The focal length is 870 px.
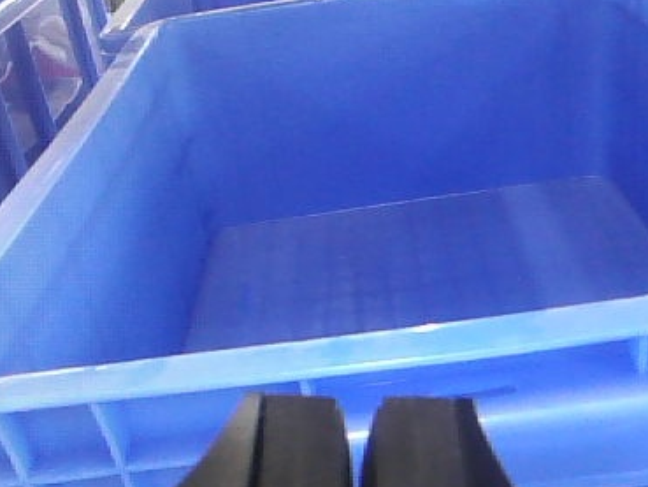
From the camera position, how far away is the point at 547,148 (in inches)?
24.27

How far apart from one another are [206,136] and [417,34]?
0.163 metres

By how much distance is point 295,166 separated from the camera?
63.0 centimetres

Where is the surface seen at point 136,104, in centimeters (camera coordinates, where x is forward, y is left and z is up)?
(49.7, 10.7, 7.9)

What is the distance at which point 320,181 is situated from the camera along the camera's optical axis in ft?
2.083

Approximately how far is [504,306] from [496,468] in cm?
41.4

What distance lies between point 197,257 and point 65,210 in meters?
0.224

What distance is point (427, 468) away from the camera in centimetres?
9.7

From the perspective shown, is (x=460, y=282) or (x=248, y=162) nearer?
(x=460, y=282)

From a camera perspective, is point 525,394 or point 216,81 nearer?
point 525,394

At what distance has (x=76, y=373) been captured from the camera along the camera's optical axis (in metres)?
0.229

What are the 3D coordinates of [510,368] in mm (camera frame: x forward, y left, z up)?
(219, -47, -32)

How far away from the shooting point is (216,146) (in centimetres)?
62.5

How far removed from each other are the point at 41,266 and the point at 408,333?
17.5cm

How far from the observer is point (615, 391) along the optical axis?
0.693 ft

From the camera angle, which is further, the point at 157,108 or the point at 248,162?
the point at 248,162

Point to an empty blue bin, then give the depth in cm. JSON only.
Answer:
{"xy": [313, 354], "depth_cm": 22.2}

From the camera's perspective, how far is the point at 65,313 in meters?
0.355
